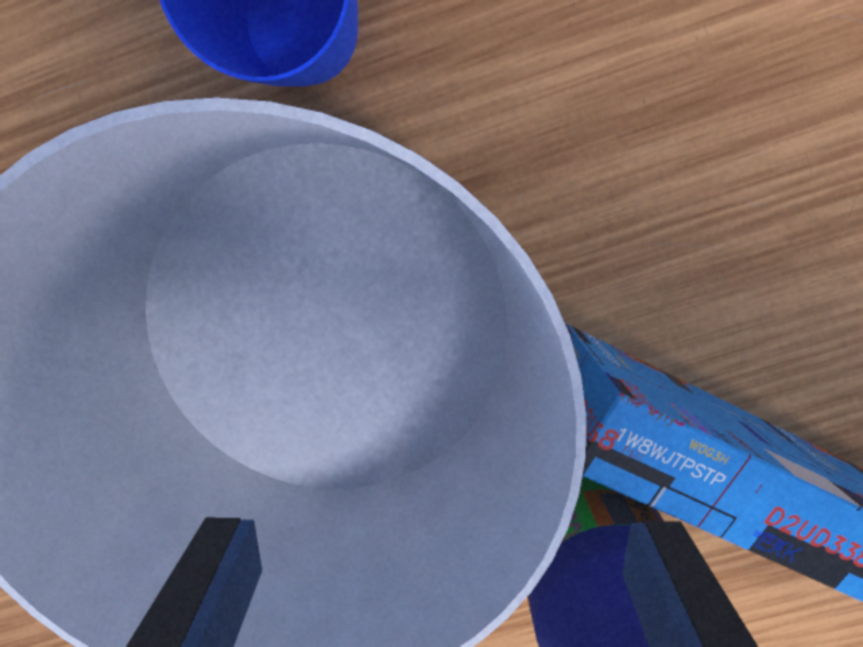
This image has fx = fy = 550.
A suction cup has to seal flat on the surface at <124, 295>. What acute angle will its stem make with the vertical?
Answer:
roughly 85 degrees
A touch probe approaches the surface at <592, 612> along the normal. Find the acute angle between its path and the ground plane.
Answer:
roughly 32 degrees
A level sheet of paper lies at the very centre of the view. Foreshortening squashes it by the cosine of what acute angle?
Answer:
roughly 17 degrees
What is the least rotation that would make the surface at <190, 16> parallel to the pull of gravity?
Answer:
roughly 4 degrees
